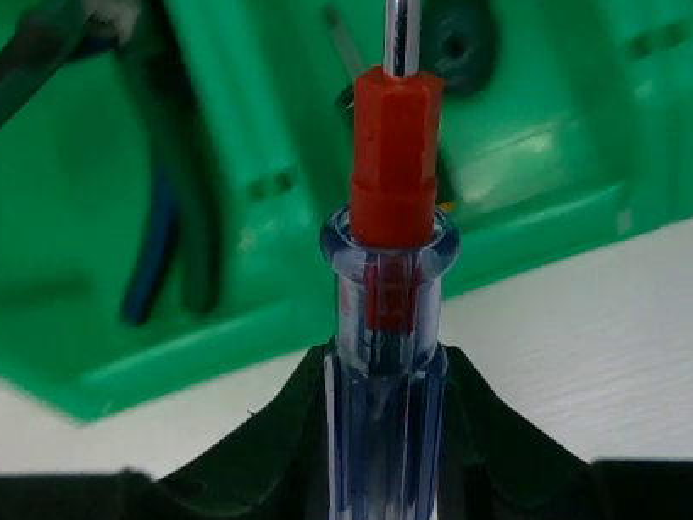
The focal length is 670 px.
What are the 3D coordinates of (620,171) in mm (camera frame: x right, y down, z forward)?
(96, -31, 226)

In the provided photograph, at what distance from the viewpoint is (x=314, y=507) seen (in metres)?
0.10

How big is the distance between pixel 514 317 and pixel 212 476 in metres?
0.21

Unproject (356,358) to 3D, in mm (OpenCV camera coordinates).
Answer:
(2, 16, 111)

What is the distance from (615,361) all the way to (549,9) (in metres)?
0.14

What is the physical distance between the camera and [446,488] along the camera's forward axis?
0.10 metres

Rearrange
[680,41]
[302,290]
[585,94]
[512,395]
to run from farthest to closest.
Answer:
[512,395], [585,94], [302,290], [680,41]

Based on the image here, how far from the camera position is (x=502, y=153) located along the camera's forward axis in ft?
0.87

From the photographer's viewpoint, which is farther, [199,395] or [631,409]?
[199,395]

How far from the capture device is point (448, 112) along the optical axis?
0.881ft

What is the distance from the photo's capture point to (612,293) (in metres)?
0.26

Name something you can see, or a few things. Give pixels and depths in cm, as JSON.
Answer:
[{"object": "blue-handled screwdriver", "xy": [395, 170], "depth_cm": 9.5}, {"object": "green tray", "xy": [204, 51], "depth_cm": 20.7}]

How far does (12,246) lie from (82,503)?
234 millimetres

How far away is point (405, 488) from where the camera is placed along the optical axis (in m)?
0.12

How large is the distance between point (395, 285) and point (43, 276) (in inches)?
7.58

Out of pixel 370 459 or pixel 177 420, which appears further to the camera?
pixel 177 420

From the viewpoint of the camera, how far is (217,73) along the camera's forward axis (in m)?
0.21

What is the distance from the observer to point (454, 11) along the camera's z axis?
25.1cm
